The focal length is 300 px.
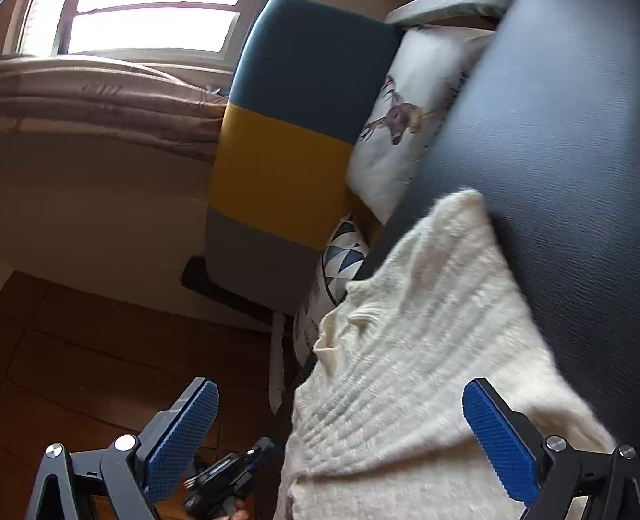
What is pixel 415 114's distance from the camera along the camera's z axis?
1.721 feet

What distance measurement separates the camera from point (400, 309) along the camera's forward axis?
0.796 ft

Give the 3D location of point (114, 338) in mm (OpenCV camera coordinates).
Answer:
(-1230, 429, 1407)

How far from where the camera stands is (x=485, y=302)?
15.5cm

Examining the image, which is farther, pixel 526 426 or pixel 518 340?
pixel 518 340

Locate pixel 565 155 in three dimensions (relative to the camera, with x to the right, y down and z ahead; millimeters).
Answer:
(133, -63, 114)

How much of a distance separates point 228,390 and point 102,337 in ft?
2.810

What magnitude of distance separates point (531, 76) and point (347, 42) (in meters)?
0.687

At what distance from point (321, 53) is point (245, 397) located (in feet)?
5.072

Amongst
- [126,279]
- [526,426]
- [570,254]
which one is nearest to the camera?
[526,426]

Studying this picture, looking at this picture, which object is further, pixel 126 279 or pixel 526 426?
pixel 126 279

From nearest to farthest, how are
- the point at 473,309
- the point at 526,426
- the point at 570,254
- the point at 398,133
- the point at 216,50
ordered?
the point at 526,426
the point at 570,254
the point at 473,309
the point at 398,133
the point at 216,50

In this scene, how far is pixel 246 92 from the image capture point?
77.7 centimetres

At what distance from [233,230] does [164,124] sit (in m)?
0.493

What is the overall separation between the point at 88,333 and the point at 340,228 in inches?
64.26

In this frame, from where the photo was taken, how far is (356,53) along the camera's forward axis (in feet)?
2.161

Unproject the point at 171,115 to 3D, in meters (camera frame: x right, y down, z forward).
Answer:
(-0.532, -0.525, 0.874)

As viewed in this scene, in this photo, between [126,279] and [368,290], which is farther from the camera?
[126,279]

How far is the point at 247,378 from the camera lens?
1507 millimetres

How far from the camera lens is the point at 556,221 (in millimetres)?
118

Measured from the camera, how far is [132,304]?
5.307 ft

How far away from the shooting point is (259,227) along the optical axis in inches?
40.93
